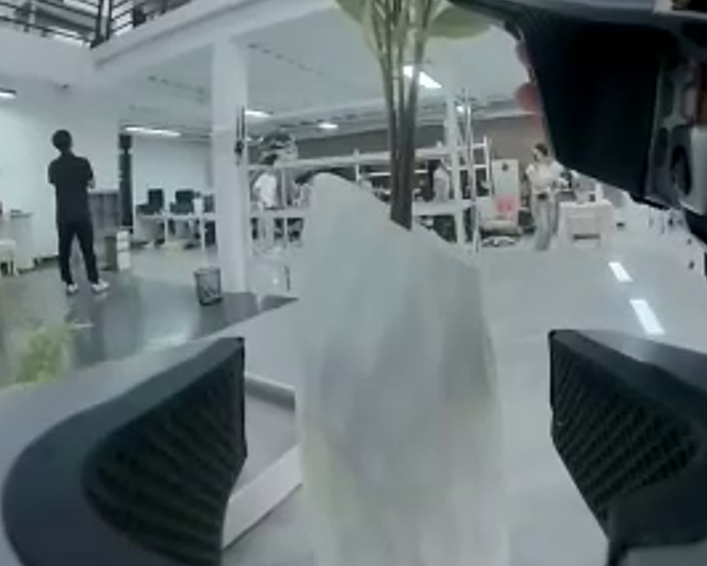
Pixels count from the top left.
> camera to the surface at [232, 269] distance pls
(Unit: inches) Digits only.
132.4
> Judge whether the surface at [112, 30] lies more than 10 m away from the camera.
no
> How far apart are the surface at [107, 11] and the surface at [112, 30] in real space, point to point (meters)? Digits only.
0.274
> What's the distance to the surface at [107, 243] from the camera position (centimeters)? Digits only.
547.5
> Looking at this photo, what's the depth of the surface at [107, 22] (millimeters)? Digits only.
4043
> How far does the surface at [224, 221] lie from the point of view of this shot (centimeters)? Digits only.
329.4
